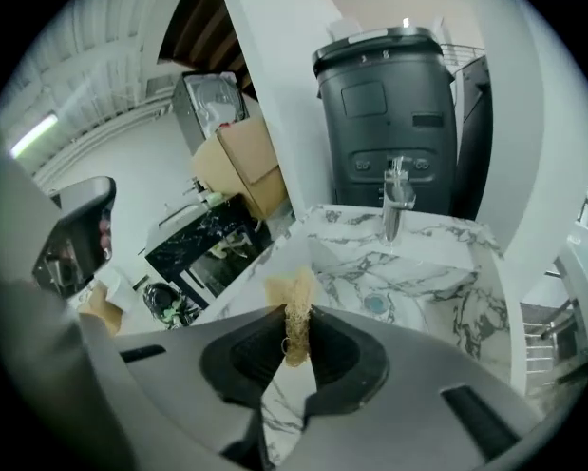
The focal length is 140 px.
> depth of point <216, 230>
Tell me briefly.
Point <216, 230> has a depth from the camera of 24.3 inches.
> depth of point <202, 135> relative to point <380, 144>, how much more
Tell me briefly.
Depth-wise, point <202, 135> exceeds point <380, 144> by 21.9 inches.
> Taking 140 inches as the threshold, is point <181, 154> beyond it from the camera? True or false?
false
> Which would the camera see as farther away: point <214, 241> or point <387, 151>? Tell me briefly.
Of point <214, 241> and point <387, 151>, the more distant from the viewpoint is point <214, 241>.
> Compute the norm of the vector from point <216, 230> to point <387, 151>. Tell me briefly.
A string stretched from point <216, 230> to point <387, 151> would measure 31.0 inches.
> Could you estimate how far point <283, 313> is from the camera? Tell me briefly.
The range from the camera to point <283, 313> is 3.8 inches.
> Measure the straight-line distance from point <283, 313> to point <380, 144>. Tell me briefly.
Going straight from point <283, 313> to point <380, 144> covers 24.3 inches.
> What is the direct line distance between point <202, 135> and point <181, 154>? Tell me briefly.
Measured in 3D, the distance from point <202, 135> to point <181, 154> is 69.1 inches.
